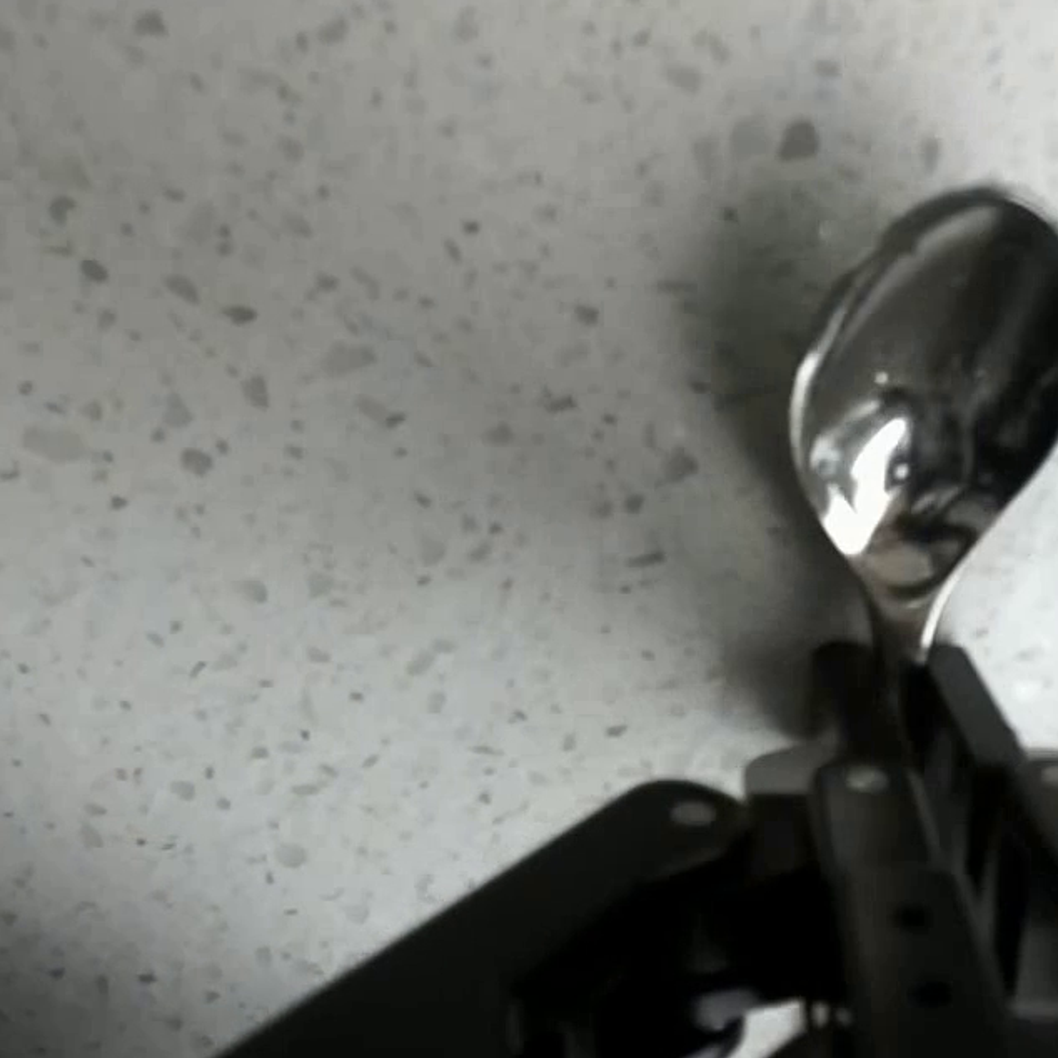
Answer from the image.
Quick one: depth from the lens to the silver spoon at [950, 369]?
0.133 m.
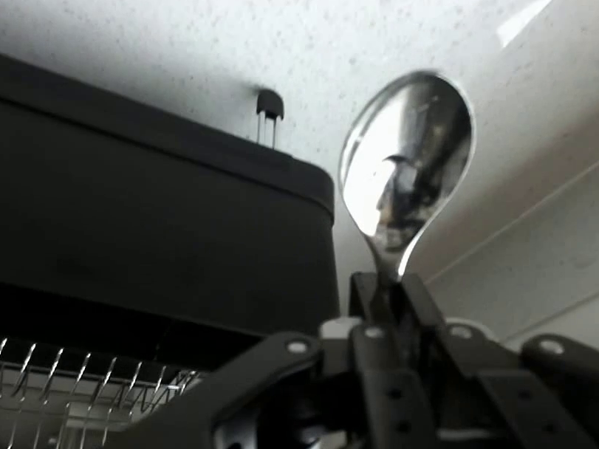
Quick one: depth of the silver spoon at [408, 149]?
0.170 m.
